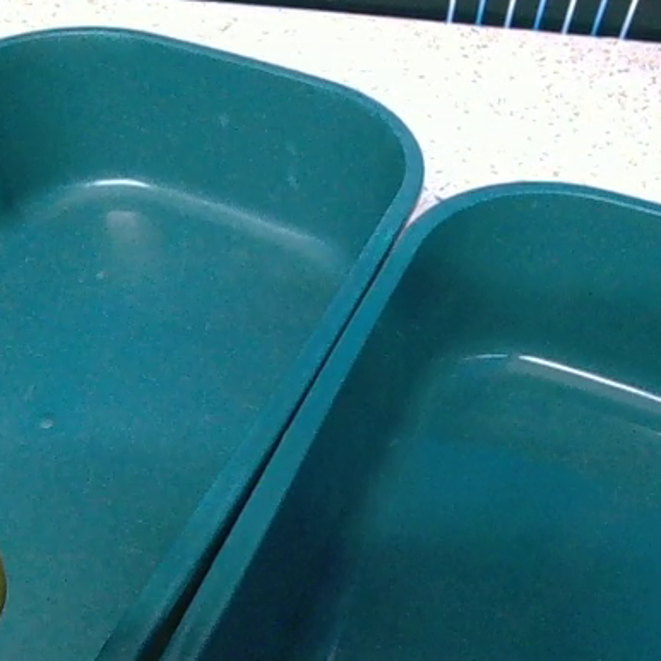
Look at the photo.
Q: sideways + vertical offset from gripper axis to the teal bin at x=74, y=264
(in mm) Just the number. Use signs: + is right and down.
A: -93, 22
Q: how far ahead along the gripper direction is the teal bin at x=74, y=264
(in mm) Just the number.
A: 159
